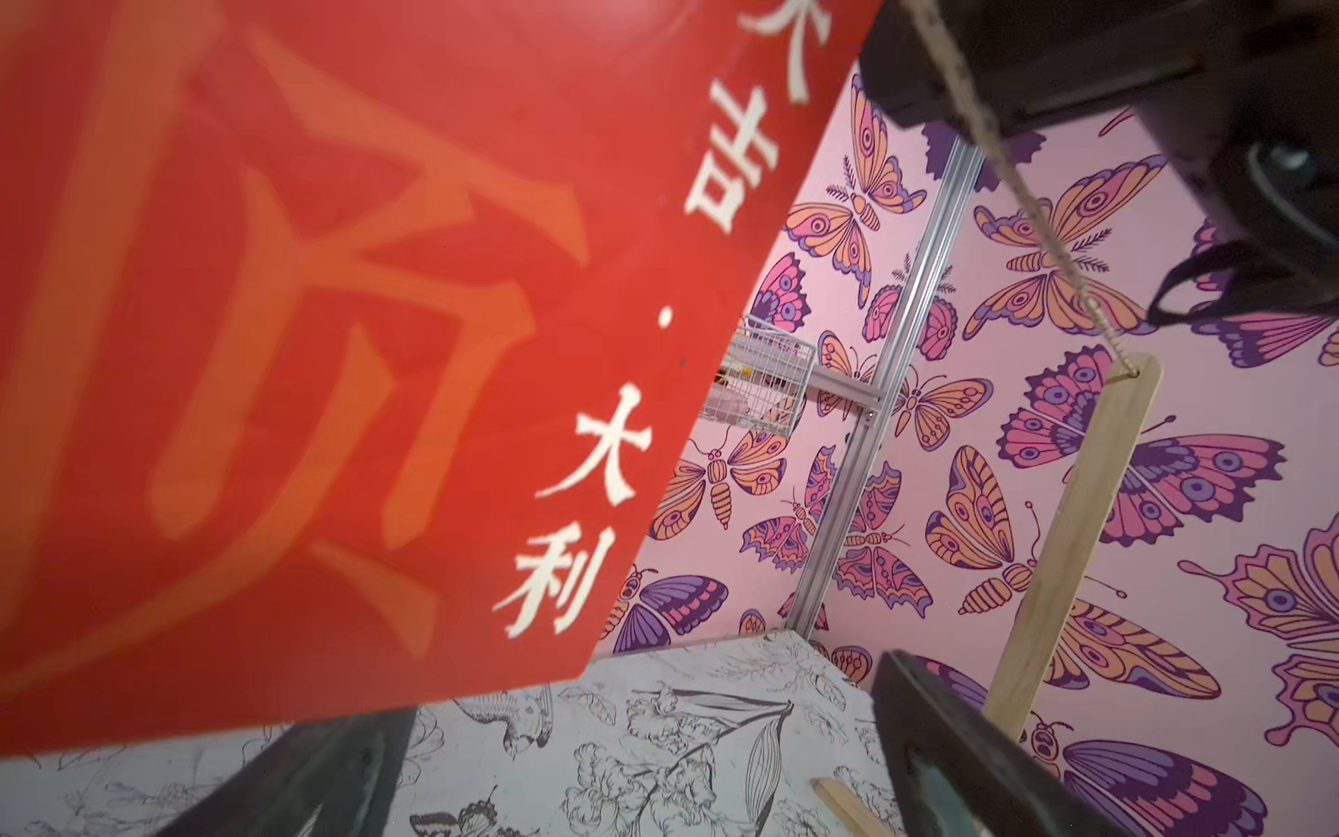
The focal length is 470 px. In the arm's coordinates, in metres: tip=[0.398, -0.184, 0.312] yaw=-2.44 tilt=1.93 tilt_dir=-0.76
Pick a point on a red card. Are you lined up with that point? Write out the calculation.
Red card: pixel (347, 347)
Where the gripper would land if lowered vertically: (648, 675)
Gap right in the image ≈ -0.050 m
Gap up in the image ≈ -0.035 m (measured in the arm's xy plane; from this camera angle, the point appears above the landing spot)
Image right, in the arm's axes = (cos(yaw), sin(yaw)) = (cos(-2.44), sin(-2.44)) = (-0.764, -0.645)
Image up, in the arm's axes = (-sin(yaw), cos(yaw)) = (0.645, -0.764)
Move = gap right × image right + gap up × image up = -0.050 × (-0.764, -0.645) + (-0.035) × (0.645, -0.764) = (0.016, 0.059) m
New position = tip + move = (0.398, -0.184) + (0.016, 0.059) = (0.414, -0.125) m
Length of the move = √(0.016² + 0.059²) = 0.061 m
Lined up (within 0.02 m)? 0.061 ≥ 0.02, so no
